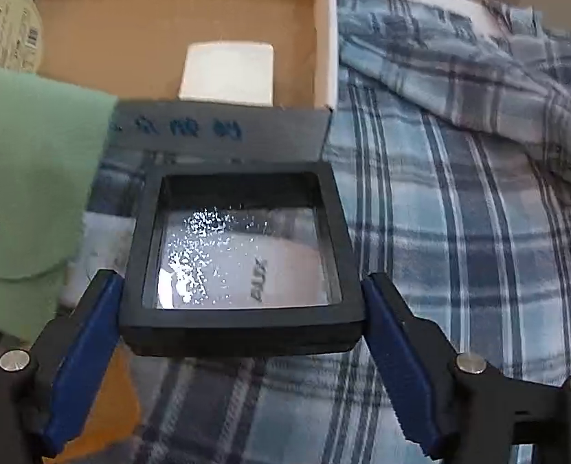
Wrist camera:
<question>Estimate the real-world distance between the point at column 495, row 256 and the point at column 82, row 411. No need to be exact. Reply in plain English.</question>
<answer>The distance is about 17 centimeters.</answer>
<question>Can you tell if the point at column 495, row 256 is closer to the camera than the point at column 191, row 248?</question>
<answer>no</answer>
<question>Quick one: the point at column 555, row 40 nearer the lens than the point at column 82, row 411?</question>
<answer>no</answer>
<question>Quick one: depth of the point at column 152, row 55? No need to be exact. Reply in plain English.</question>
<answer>The depth is 23 centimeters.</answer>
